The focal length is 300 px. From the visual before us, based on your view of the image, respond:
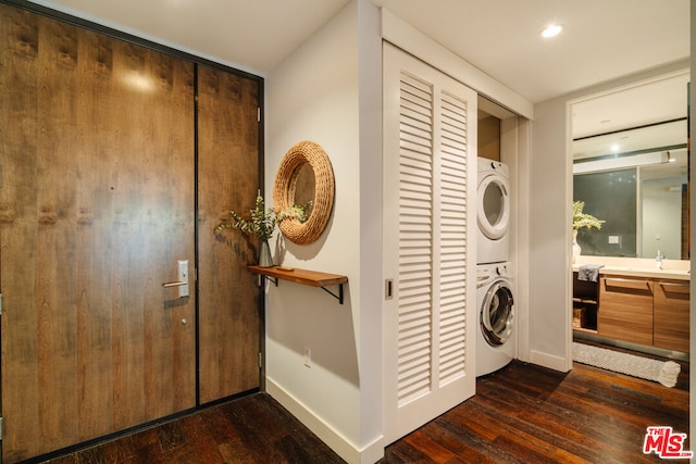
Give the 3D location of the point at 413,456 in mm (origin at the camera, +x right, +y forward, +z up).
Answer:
(360, 1661, -1232)

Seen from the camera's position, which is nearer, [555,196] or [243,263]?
[243,263]

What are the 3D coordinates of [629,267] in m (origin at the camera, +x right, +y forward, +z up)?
(3.17, 3.42, -0.40)

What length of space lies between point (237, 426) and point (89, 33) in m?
2.53

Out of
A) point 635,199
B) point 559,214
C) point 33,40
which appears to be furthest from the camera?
point 635,199

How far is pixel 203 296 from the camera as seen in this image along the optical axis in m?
2.12

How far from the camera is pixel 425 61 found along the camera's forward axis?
6.19 feet

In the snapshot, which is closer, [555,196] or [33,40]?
[33,40]

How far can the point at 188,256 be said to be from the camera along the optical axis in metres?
2.06

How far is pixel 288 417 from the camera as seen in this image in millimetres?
2041

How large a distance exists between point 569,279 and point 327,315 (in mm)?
2318

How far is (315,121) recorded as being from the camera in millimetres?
1875

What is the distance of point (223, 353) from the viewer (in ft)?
7.23

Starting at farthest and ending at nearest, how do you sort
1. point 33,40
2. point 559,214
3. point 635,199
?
point 635,199 > point 559,214 > point 33,40

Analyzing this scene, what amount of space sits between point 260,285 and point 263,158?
3.28 ft

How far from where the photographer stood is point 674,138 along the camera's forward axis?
3242 millimetres

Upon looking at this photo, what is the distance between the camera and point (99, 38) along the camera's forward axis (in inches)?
70.0

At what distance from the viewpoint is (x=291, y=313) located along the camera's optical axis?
2.11 meters

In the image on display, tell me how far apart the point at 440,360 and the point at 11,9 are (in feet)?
10.3

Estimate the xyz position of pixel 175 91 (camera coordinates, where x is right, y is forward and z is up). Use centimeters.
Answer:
(-114, 202, 93)

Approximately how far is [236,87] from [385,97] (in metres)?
1.25

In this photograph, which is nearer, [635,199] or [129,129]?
[129,129]

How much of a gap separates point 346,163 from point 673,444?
2.50m
